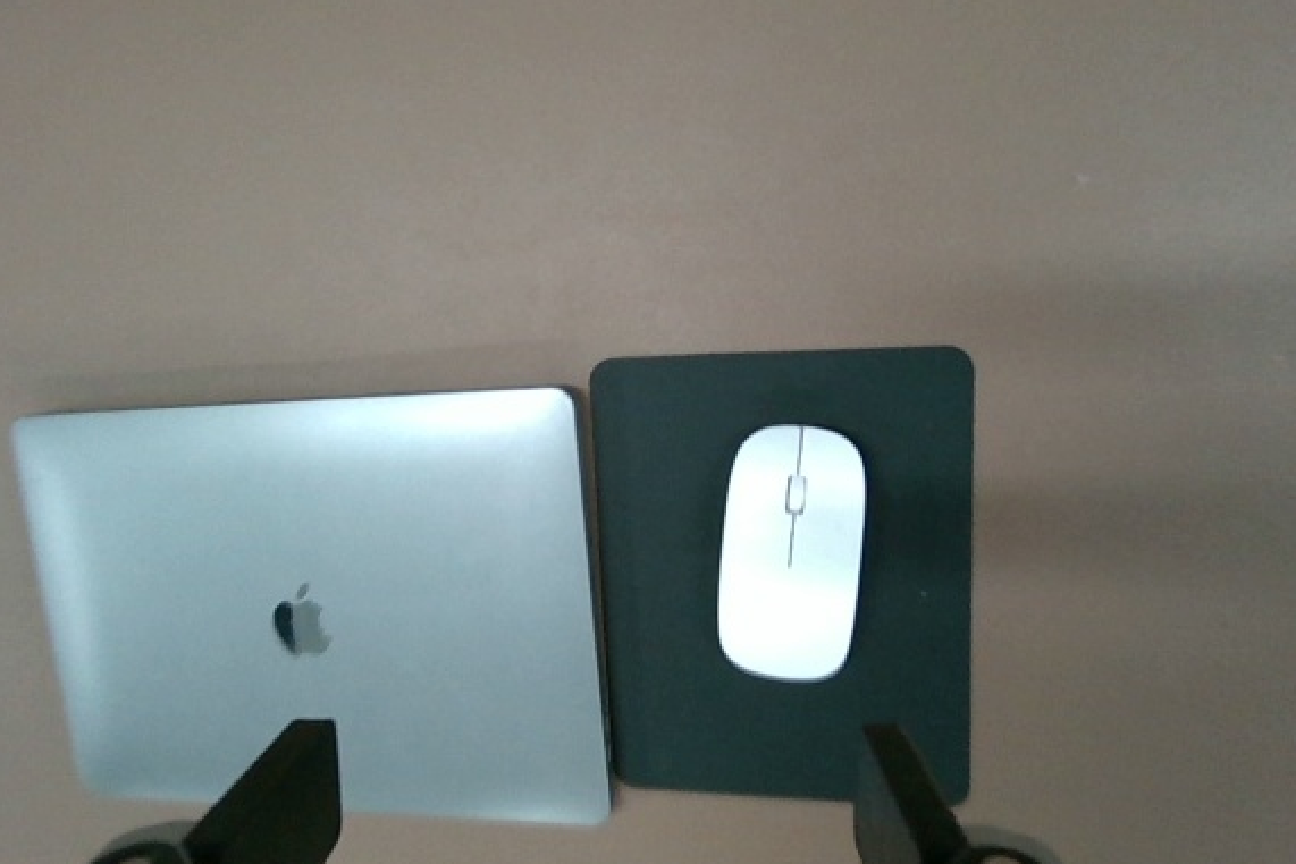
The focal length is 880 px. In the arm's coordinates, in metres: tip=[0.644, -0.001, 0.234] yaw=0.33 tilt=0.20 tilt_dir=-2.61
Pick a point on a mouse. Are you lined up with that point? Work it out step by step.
Mouse: at (793, 529)
Where the gripper would land: (729, 514)
Offset right in the picture ≈ 0.027 m
Offset up in the picture ≈ -0.005 m
Picture right, in the arm's axes = (cos(yaw), sin(yaw)) = (cos(0.33), sin(0.33)) = (0.946, 0.324)
Picture up, in the arm's axes = (-sin(yaw), cos(yaw)) = (-0.324, 0.946)
Move = offset right × picture right + offset up × picture up = 0.027 × (0.946, 0.324) + (-0.005) × (-0.324, 0.946) = (0.027, 0.004) m
Target = tip + move = (0.644, -0.001) + (0.027, 0.004) = (0.671, 0.003) m
Length of the move = √(0.027² + 0.004²) = 0.027 m
Lined up (within 0.02 m)? 0.027 ≥ 0.02, so no
